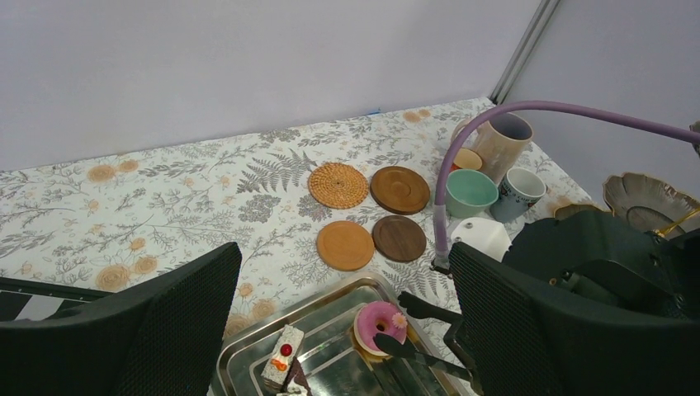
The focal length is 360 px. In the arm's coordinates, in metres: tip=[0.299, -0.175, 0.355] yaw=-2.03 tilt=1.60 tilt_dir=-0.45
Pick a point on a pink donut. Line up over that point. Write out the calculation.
Pink donut: at (380, 318)
Where the gripper would land: below the image
Error right in the image ≈ 0.089 m
Error up in the image ≈ 0.107 m
Image right, in the arm's axes = (cos(yaw), sin(yaw)) = (cos(-2.03), sin(-2.03)) = (-0.443, -0.896)
Image up, in the arm's axes = (-sin(yaw), cos(yaw)) = (0.896, -0.443)
Move = error right * image right + error up * image up = 0.089 * (-0.443, -0.896) + 0.107 * (0.896, -0.443) = (0.056, -0.127) m
Goal = tip + move = (0.299, -0.175) + (0.056, -0.127) = (0.355, -0.302) m
Distance to move = sqrt(0.056^2 + (-0.127)^2) = 0.139 m
Lined up before the move (within 0.02 m)? 0.139 >= 0.02, so no
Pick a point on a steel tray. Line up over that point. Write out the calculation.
Steel tray: at (343, 371)
Where the gripper would land: below the image
Error right in the image ≈ 0.047 m
Error up in the image ≈ 0.048 m
Image right, in the arm's axes = (cos(yaw), sin(yaw)) = (cos(-2.03), sin(-2.03)) = (-0.443, -0.896)
Image up, in the arm's axes = (-sin(yaw), cos(yaw)) = (0.896, -0.443)
Move = error right * image right + error up * image up = 0.047 * (-0.443, -0.896) + 0.048 * (0.896, -0.443) = (0.022, -0.063) m
Goal = tip + move = (0.299, -0.175) + (0.022, -0.063) = (0.321, -0.238) m
Distance to move = sqrt(0.022^2 + (-0.063)^2) = 0.067 m
Lined up before the move (within 0.02 m)? 0.067 >= 0.02, so no
